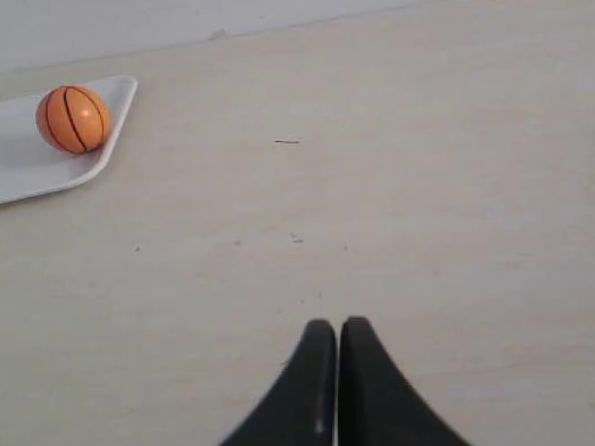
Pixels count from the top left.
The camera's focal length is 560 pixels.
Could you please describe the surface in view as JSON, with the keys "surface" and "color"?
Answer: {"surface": "flat tabletop with a few dark marks", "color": "light beige"}
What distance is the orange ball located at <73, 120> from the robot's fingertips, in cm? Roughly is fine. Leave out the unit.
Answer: 43
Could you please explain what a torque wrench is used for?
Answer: A torque wrench is used to tighten bolts or nuts to a specific torque.
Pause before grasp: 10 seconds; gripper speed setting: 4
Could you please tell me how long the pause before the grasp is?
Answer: The pause before the grasp is 10 seconds.
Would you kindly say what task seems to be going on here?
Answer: Possibly moving a ball to or from a tray.
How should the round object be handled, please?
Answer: Grip both sides gently so it doesn't roll.
